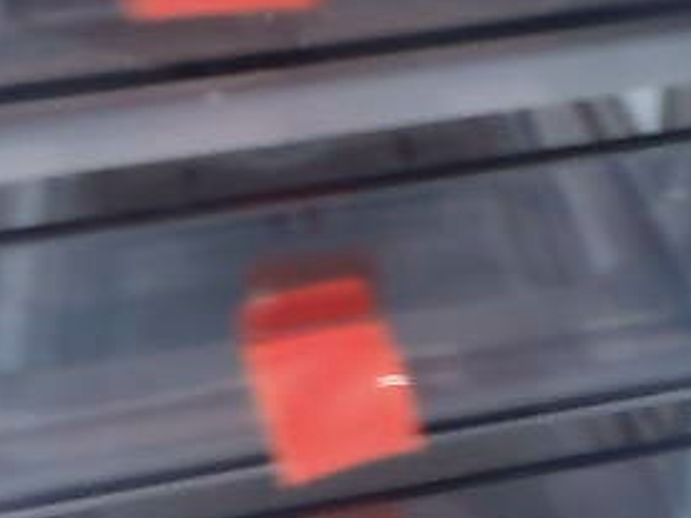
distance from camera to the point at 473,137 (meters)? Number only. 0.126
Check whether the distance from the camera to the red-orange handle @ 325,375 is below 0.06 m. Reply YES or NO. NO
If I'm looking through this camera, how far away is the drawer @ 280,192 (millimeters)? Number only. 127
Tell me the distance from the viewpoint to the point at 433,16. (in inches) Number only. 4.6
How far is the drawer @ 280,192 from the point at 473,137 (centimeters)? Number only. 2.2
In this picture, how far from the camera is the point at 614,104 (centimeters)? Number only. 12.5
